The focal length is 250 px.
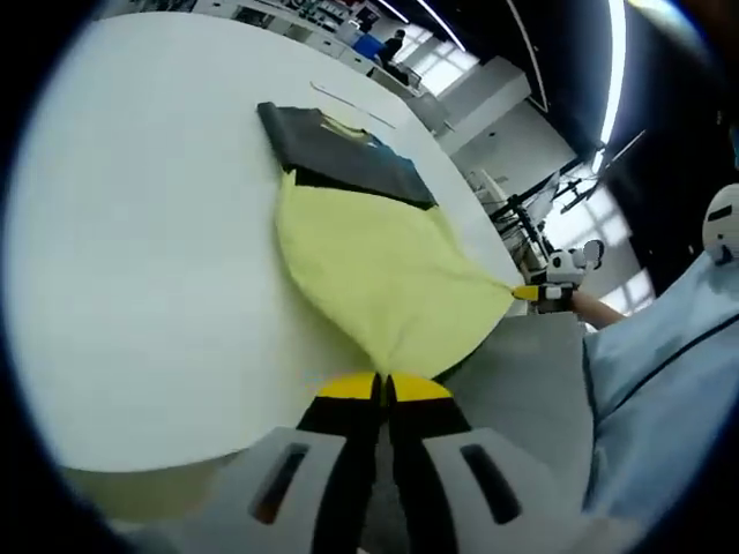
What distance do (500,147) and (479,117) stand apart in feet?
3.358

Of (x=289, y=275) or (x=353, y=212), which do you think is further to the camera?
(x=353, y=212)

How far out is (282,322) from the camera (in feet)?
0.538

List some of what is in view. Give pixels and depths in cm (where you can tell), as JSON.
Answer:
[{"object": "yellow garment", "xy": [381, 283]}, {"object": "table", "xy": [139, 231]}, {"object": "dark template", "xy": [341, 156], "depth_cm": 30.5}]

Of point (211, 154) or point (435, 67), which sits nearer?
point (211, 154)

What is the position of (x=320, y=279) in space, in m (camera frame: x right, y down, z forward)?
(-0.048, 0.007, 0.191)

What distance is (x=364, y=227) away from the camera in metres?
0.258

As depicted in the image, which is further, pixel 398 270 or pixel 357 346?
pixel 398 270

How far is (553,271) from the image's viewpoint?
0.406 meters

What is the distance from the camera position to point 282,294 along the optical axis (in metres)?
0.174

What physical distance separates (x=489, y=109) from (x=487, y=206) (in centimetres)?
268.6

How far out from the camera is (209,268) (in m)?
0.141

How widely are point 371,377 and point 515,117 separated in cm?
588.3

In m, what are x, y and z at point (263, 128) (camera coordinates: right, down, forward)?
(-0.149, -0.182, 0.246)

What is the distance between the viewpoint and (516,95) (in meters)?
3.137

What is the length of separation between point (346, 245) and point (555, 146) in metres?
5.496

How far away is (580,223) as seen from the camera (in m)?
3.249

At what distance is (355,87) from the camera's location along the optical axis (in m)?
0.639
